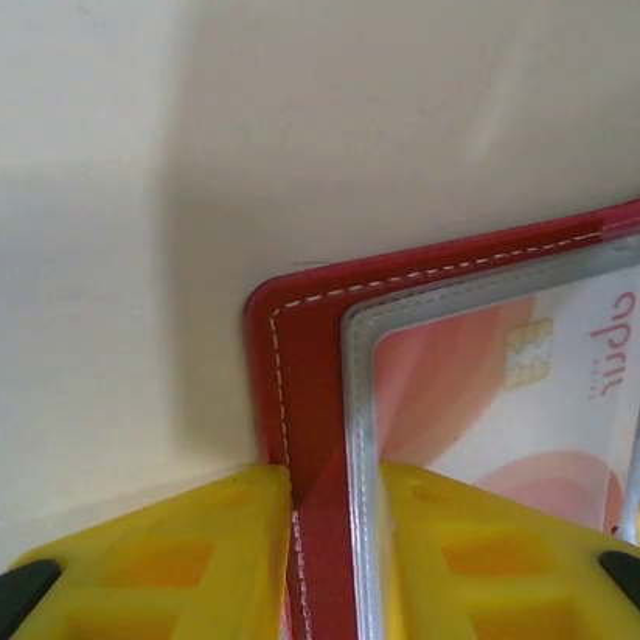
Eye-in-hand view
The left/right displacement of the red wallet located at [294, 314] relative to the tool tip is 0.005m to the left.
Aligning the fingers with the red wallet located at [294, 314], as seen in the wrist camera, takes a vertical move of 0.030m up.
